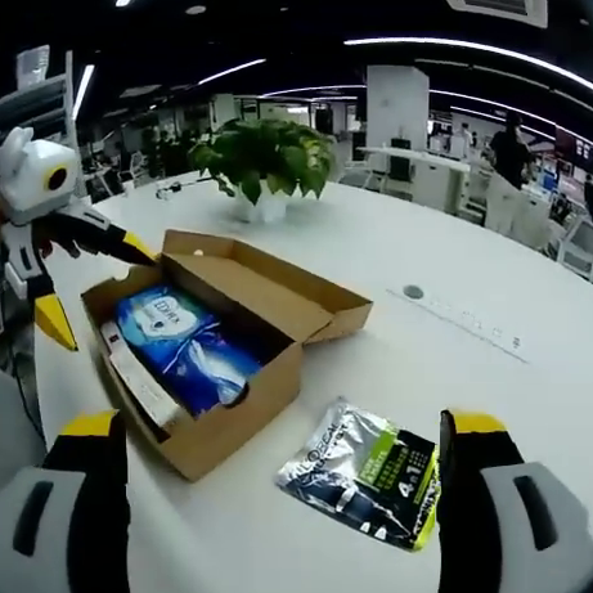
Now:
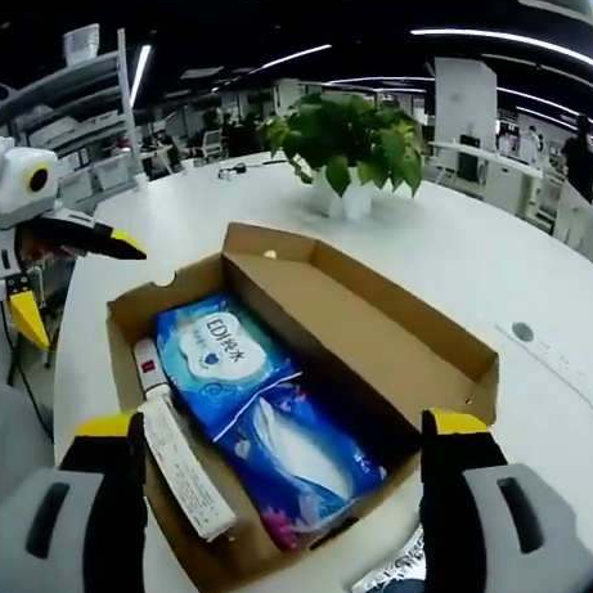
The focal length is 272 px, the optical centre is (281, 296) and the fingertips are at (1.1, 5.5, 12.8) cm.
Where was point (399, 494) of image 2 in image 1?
[301, 402]
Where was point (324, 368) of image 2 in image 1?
[235, 318]
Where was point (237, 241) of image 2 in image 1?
[173, 244]
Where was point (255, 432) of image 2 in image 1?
[189, 359]
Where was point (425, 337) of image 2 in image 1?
[308, 294]
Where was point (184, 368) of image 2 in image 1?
[139, 334]
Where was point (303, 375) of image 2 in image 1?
[221, 324]
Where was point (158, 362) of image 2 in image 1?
[121, 334]
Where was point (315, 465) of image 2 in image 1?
[228, 371]
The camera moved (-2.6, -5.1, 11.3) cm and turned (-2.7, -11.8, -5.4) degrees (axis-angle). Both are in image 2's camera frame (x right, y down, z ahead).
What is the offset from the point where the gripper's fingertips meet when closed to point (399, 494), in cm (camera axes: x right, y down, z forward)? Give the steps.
Match in image 1: (301, 402)
Lens distortion: too large to triangulate
Estimated depth ≈ 16.4 cm
Right of the camera ≈ 9.7 cm
Down from the camera ≈ 16.4 cm
From the fingertips = (right, down, depth) - fingertips = (9.7, 16.4, 16.4) - (1.1, 5.5, 12.8) = (8.6, 10.9, 3.6) cm
Between the fingers? no
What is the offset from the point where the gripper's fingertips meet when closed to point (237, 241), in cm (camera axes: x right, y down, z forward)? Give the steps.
Match in image 1: (173, 244)
Lens distortion: too large to triangulate
Estimated depth ≈ 32.5 cm
Right of the camera ≈ -5.4 cm
Down from the camera ≈ -6.8 cm
From the fingertips = (right, down, depth) - fingertips = (-5.4, -6.8, 32.5) - (1.1, 5.5, 12.8) = (-6.5, -12.3, 19.7) cm
Between the fingers? no
